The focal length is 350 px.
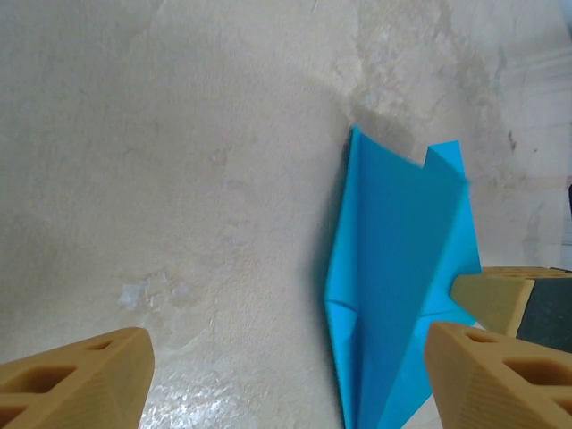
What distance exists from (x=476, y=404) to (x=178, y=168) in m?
0.115

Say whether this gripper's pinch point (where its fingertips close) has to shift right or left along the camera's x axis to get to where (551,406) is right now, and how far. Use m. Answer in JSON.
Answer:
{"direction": "right", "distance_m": 0.042}

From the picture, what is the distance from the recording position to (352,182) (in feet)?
0.642

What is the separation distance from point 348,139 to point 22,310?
0.544 feet

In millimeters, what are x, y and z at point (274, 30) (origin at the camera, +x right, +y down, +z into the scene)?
(-4, -84, 161)

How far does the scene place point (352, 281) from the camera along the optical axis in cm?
19.9

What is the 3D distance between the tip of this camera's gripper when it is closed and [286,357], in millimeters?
88

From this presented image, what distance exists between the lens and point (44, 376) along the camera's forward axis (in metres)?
0.072

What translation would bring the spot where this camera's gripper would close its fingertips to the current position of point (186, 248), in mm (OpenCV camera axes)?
(-38, -20, 42)

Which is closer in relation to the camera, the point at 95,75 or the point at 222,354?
the point at 95,75

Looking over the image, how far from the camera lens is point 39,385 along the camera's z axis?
0.073 metres

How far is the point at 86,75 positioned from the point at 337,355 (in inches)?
6.78

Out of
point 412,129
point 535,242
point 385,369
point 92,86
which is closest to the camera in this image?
point 92,86

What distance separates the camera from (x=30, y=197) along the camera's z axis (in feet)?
0.334

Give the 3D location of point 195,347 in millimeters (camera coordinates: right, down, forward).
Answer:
(-35, 54, 139)

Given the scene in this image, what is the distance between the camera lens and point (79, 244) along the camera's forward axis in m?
0.111

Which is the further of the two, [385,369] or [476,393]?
[385,369]

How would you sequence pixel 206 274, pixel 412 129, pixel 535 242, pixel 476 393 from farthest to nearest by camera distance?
1. pixel 535 242
2. pixel 412 129
3. pixel 206 274
4. pixel 476 393

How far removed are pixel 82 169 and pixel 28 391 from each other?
66mm

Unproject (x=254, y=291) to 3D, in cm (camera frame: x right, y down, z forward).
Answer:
(-1.3, 3.6, 15.8)

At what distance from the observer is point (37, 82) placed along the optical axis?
0.335 feet

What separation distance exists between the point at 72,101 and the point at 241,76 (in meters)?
0.068

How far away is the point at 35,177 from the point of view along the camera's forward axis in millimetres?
103

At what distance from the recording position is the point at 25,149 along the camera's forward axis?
0.101 m

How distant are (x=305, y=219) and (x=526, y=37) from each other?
1.452ft

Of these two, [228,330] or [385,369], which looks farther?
[385,369]

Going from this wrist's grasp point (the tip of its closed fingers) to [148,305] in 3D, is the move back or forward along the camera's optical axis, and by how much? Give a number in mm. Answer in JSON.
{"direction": "forward", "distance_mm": 32}
